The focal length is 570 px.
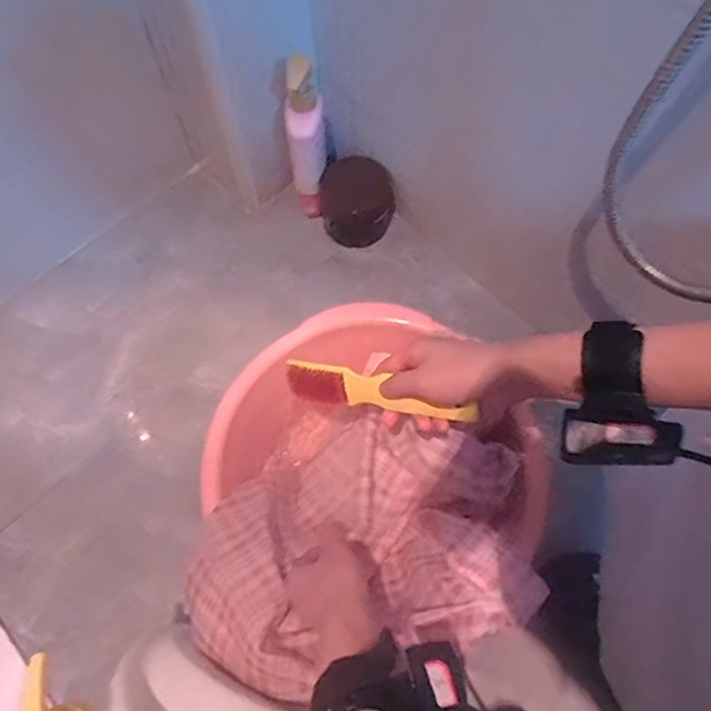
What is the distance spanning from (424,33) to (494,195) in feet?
0.702

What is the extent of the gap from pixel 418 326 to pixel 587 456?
0.299 m

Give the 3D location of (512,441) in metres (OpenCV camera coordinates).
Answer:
(0.162, 0.089, 0.596)

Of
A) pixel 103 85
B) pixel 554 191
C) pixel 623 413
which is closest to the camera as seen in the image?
pixel 623 413

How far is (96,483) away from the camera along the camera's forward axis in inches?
29.07

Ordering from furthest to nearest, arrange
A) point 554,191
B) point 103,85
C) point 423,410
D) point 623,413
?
point 103,85
point 554,191
point 423,410
point 623,413

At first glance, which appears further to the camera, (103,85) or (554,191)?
(103,85)

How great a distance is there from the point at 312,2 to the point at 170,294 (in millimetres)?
433

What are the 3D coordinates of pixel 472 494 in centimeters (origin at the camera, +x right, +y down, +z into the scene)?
(11.6, 13.8, 57.2)

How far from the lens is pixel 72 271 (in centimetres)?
86.1

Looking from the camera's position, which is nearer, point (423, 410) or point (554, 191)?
point (423, 410)

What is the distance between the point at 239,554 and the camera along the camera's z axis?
51.8cm

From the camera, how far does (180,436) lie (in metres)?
0.768

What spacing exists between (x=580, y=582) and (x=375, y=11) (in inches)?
27.70

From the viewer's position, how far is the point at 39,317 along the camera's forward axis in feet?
2.731

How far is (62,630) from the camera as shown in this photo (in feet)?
2.186

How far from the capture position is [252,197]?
2.906 feet

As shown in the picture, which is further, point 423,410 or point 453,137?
point 453,137

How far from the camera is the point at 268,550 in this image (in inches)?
20.45

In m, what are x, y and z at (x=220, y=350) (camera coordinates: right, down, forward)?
(-0.189, -0.007, 0.802)

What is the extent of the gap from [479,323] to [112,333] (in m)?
0.530

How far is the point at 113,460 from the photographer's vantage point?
0.751 metres

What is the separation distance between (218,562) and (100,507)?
0.291 m
